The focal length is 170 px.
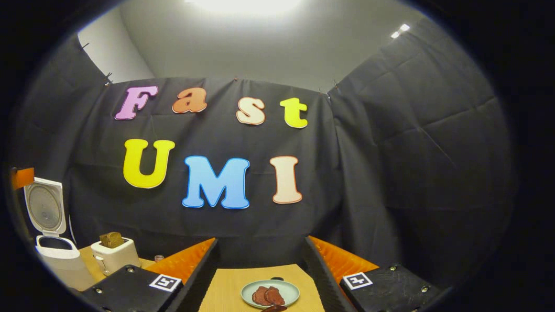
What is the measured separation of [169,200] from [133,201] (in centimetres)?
24.5

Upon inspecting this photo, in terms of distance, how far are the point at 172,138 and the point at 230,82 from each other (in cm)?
62.7

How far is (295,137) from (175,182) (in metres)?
0.773

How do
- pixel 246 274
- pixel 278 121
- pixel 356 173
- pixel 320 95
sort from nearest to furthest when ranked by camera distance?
pixel 246 274 → pixel 356 173 → pixel 278 121 → pixel 320 95

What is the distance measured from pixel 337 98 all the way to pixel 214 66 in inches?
80.87

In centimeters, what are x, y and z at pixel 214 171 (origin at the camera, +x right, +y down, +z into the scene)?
(-33.5, 9.4, 85.2)

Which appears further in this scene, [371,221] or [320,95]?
[320,95]

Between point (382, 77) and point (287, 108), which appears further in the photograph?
point (287, 108)

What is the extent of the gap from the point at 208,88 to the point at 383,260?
1.539 meters

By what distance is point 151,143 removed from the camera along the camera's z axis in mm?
786

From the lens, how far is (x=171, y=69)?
2.024m

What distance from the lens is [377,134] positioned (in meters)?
0.797

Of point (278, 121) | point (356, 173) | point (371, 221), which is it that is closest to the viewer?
point (371, 221)

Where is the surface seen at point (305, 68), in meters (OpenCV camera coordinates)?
(0.461, -1.510, 2.223)

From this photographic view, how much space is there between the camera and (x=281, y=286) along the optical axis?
444mm

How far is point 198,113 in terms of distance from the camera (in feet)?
3.113

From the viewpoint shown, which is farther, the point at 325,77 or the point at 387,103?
the point at 325,77

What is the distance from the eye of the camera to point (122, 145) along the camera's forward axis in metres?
0.701

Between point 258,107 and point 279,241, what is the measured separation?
3.055 feet

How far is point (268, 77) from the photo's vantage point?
240.7 cm

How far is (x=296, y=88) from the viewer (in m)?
1.293

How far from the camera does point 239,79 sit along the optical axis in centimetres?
115.5

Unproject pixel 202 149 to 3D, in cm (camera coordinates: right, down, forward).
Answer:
(-41.3, -4.3, 87.8)
